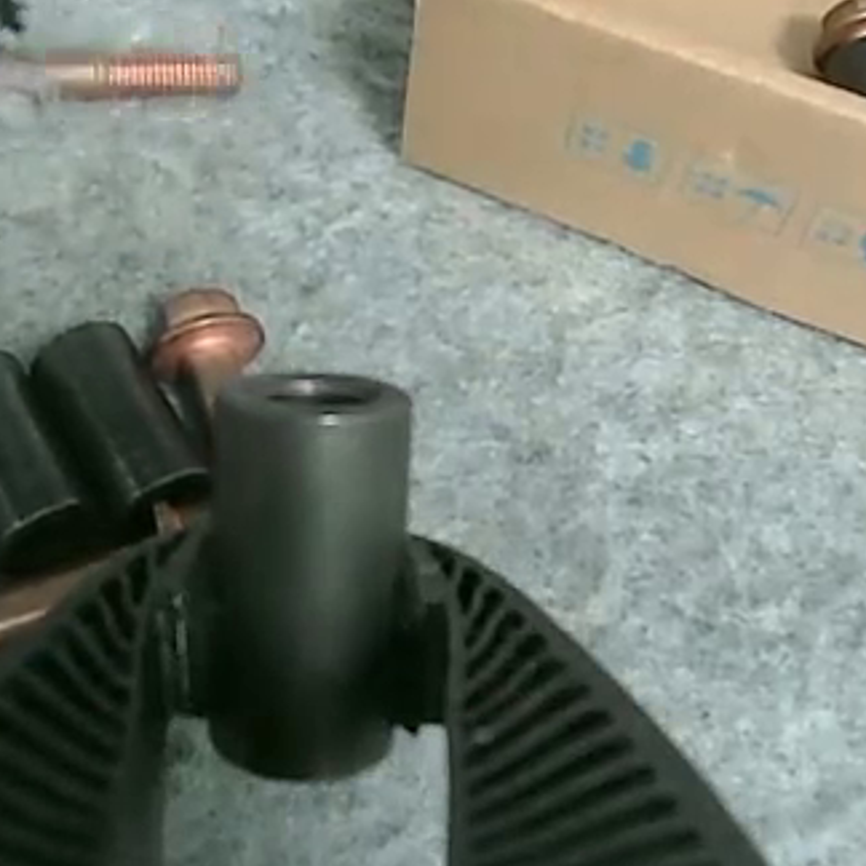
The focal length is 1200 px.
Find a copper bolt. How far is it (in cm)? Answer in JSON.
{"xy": [204, 346], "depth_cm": 20.0}
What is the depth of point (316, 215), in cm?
23.3
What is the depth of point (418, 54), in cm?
21.7
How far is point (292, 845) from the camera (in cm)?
16.8
